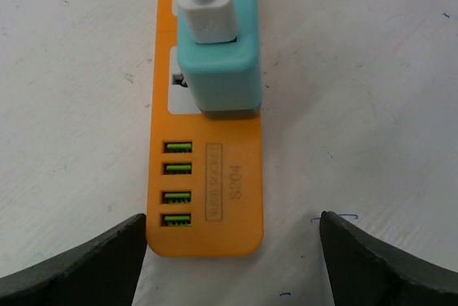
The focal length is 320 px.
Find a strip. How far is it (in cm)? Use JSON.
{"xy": [204, 206], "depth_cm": 12.9}
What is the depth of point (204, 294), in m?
0.152
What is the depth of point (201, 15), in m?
0.084
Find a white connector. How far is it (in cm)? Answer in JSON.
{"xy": [206, 10], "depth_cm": 8.3}
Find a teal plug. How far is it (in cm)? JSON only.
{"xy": [219, 66], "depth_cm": 9.5}
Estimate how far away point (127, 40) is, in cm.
18.2
